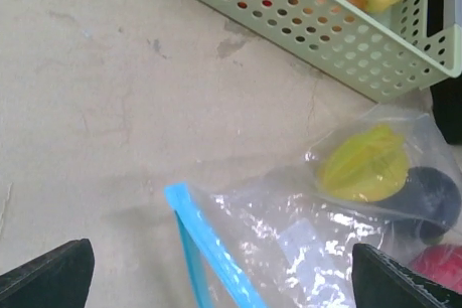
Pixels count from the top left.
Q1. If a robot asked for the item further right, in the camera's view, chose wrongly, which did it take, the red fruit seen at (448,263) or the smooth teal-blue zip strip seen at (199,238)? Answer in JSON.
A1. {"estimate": "the smooth teal-blue zip strip"}

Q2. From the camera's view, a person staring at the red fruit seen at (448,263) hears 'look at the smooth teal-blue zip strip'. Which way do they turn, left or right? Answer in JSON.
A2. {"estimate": "left"}

